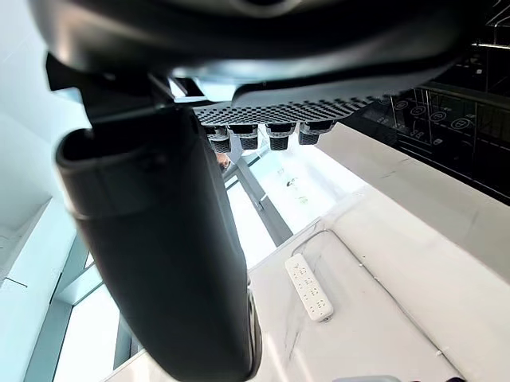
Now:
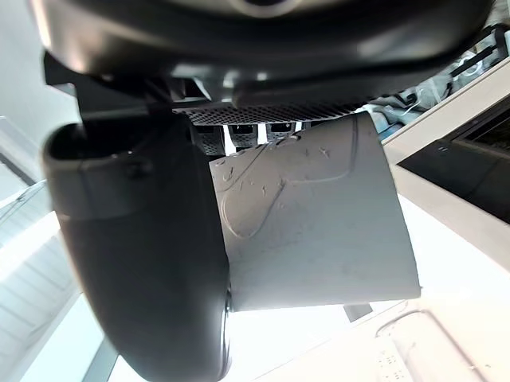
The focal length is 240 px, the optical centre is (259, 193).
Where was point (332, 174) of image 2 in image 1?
out of view
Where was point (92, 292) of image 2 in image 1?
on the gripper
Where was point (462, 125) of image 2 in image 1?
hidden
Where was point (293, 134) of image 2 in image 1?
moved
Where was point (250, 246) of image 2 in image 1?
out of view
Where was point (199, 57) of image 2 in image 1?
on the gripper
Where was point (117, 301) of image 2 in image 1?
on the gripper
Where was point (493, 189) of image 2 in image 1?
hidden
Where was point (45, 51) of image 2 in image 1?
on the gripper
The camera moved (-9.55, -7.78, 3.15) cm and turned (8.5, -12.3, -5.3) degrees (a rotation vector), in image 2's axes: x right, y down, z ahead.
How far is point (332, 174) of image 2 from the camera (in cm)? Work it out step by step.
Match in image 1: out of view, so can't triangulate
Depth ≈ 8.2 cm
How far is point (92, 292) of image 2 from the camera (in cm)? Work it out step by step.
Match in image 1: it moves with the camera, so can't triangulate
Depth ≈ 4.7 cm
